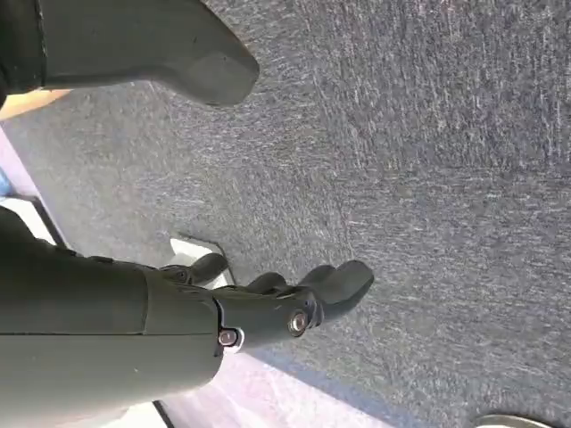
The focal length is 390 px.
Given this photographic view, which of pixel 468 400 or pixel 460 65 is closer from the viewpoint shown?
pixel 460 65

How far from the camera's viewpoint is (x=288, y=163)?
33.63 inches

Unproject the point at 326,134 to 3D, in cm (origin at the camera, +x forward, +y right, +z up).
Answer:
(75.0, 7.9, 15.4)

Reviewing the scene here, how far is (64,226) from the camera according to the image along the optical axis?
2.303 meters

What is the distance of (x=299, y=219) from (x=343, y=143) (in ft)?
0.821

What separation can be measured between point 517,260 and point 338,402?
0.832 meters

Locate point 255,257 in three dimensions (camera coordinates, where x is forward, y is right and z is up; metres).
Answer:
(1.121, -0.088, -0.126)

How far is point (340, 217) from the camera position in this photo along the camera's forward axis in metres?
0.837

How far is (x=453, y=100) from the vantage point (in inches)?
22.71

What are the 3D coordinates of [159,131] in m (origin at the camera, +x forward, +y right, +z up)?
(1.122, -0.374, 0.244)

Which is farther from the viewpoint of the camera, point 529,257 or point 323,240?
point 323,240

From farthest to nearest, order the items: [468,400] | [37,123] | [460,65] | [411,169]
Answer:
[37,123] → [468,400] → [411,169] → [460,65]

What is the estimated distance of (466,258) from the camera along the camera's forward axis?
697 mm

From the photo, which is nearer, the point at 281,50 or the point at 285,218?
the point at 281,50

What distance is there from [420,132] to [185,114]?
620 millimetres

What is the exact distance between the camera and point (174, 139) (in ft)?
3.566

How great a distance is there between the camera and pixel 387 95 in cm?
63.5

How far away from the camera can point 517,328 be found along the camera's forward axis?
704mm

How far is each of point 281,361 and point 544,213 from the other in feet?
3.309

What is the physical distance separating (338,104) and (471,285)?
1.341ft

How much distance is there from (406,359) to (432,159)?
528 millimetres

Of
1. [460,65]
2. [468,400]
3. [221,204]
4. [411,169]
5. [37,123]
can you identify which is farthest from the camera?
[37,123]

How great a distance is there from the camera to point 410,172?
26.76 inches
